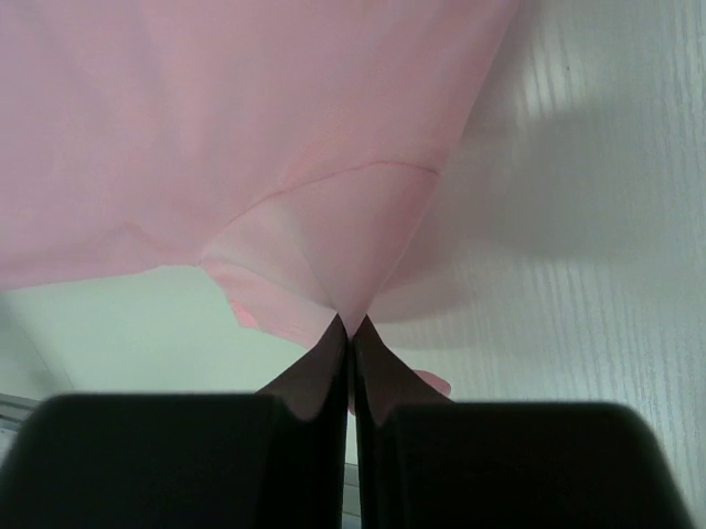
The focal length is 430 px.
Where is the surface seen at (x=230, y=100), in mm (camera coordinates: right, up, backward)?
(-60, 82, -206)

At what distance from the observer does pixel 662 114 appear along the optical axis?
0.442 feet

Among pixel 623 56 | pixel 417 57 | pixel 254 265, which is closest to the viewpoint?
pixel 623 56

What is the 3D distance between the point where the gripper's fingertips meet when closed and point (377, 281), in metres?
0.06

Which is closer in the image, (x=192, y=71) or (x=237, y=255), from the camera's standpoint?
(x=192, y=71)

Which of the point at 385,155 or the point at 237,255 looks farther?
the point at 237,255

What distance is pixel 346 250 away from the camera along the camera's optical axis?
0.21 m

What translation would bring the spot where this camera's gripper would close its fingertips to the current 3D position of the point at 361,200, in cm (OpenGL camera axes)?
(0.5, 4.9, -4.6)

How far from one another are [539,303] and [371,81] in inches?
4.47

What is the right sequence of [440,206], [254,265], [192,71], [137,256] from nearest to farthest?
[440,206], [192,71], [254,265], [137,256]

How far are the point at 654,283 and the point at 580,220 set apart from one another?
34 mm

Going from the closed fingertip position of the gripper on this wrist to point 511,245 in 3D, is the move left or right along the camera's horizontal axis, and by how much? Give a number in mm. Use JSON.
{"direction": "right", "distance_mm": 65}

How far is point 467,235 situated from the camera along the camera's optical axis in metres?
0.18

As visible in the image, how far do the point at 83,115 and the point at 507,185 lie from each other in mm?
259

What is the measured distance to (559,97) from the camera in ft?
0.48

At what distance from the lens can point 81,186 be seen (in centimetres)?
29.7

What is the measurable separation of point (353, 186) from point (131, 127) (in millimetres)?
148

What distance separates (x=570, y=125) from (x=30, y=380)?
620 millimetres

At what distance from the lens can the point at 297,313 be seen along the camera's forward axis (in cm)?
24.0

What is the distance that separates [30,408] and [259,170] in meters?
0.52

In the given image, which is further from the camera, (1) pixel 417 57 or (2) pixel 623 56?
(1) pixel 417 57

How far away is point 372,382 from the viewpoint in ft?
0.28

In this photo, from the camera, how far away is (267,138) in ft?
0.68

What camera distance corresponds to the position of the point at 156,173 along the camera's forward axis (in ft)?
0.83

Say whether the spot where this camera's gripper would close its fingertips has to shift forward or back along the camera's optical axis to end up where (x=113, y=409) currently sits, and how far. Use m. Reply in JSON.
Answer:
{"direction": "back", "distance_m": 0.115}

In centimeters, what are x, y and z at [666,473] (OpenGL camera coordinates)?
(2.3, -1.5, -3.2)

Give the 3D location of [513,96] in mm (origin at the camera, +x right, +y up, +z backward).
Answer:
(57, 62, -152)
